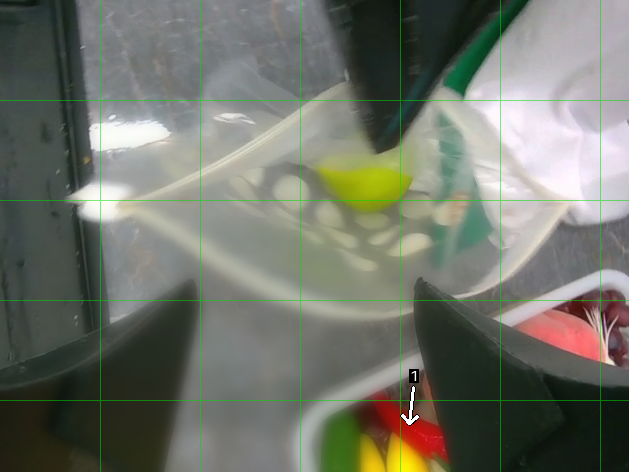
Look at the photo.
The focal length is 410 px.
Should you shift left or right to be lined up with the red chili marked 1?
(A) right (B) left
(A)

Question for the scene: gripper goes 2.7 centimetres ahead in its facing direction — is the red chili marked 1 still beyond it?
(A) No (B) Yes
(A)

